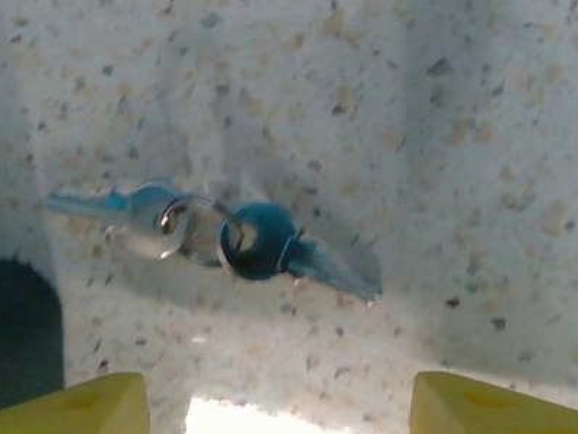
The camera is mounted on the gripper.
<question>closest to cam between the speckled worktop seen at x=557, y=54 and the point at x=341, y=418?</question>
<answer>speckled worktop seen at x=557, y=54</answer>
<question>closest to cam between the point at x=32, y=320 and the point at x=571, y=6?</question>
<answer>point at x=571, y=6</answer>
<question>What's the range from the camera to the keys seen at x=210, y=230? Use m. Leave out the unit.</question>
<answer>0.105</answer>
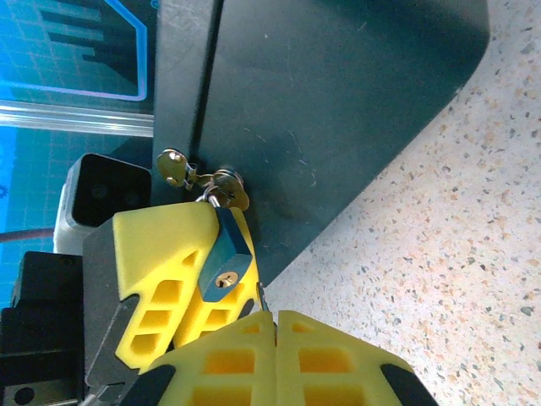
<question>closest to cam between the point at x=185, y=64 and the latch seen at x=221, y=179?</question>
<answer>point at x=185, y=64</answer>
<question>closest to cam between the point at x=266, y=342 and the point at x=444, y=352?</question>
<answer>point at x=266, y=342</answer>
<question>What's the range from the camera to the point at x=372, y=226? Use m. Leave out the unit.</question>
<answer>0.203</answer>
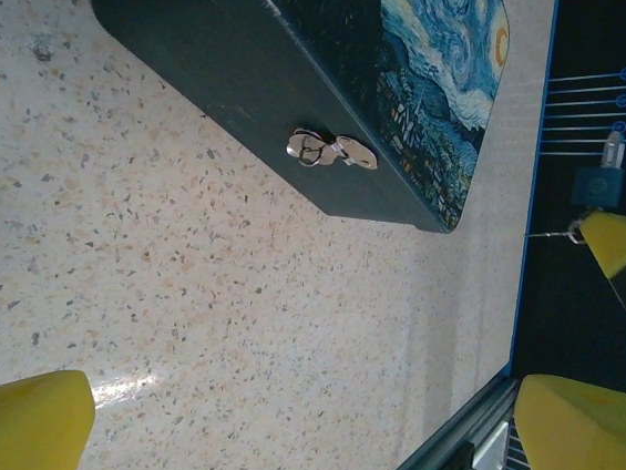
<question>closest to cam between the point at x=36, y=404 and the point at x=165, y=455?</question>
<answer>point at x=36, y=404</answer>
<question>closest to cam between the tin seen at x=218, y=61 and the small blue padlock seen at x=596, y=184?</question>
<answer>tin</answer>
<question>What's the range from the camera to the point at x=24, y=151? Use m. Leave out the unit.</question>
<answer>0.131</answer>
